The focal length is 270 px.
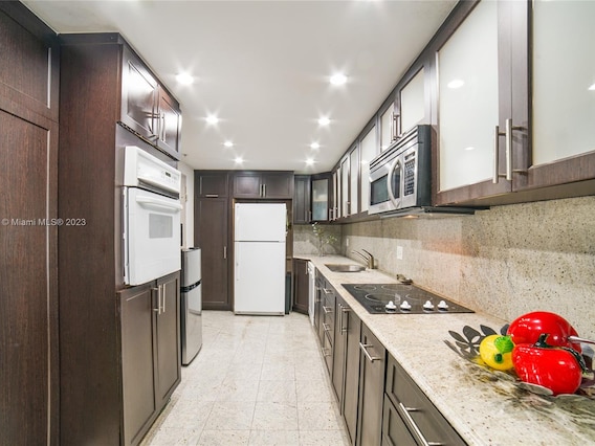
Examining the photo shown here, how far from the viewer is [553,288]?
1063 mm

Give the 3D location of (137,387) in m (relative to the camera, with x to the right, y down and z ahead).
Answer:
(-0.96, 0.98, 1.60)

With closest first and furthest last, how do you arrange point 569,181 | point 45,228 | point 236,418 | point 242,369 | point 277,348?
point 569,181, point 45,228, point 236,418, point 242,369, point 277,348

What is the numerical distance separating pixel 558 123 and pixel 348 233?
3835 millimetres

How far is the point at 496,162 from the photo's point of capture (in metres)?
0.92

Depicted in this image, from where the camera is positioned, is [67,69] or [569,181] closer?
[569,181]

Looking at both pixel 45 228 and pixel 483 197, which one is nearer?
pixel 483 197

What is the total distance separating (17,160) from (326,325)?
2.40m

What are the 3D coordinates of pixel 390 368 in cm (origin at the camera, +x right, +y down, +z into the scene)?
(35, 56, 107)

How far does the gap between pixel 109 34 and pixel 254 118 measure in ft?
3.99

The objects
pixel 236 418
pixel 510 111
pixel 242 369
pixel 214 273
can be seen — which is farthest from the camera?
pixel 214 273

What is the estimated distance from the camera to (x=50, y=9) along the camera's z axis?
1.27 meters

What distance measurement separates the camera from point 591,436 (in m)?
0.59

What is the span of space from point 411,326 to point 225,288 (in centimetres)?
373

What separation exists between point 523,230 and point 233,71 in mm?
1782

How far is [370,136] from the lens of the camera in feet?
8.11

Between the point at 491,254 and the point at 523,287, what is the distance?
0.22 meters

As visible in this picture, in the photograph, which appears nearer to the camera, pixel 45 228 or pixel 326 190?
pixel 45 228

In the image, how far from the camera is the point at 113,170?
56.4 inches

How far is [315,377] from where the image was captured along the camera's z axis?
2.57 m

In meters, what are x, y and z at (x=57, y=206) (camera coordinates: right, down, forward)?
(-1.31, -0.09, 1.44)

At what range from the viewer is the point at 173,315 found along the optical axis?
6.95 ft

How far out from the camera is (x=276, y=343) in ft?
10.9
